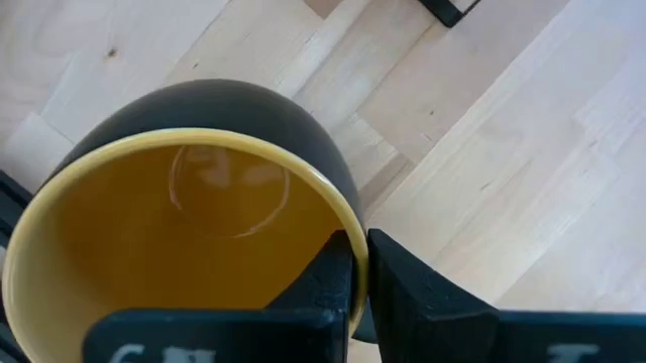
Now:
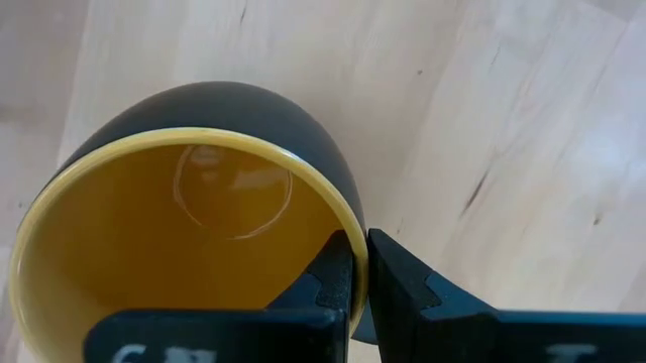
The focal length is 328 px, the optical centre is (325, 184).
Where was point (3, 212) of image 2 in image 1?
[413, 112]
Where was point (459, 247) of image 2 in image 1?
out of view
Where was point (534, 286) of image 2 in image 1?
out of view
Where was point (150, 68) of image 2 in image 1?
[615, 40]
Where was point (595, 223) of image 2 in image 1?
out of view
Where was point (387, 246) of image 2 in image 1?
on the gripper
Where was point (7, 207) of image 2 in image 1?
[419, 109]
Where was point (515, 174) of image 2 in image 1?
out of view
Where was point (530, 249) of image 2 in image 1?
out of view
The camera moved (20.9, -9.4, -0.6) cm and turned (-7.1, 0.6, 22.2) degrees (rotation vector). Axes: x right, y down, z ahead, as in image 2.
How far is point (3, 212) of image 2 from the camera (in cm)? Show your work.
In image 1: (413, 112)
Lens distortion: small
Without the rotation = (413, 112) rotated by (7.1, -0.6, -22.2) degrees = (370, 40)
Shift in x = 370 − 3 = 367 px
Pixels from centre = 370 − 325 = 45 px
Depth = (focal length × move right − pixels from centre × move ahead) / shift = (328 × 20.9 − 45 × (-0.6)) / 367 = (6855.2 − (-27)) / 367 = 6882.2 / 367 = 18.8 cm
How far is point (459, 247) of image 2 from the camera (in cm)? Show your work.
In image 1: out of view, so can't triangulate
Estimated depth ≈ 21.1 cm
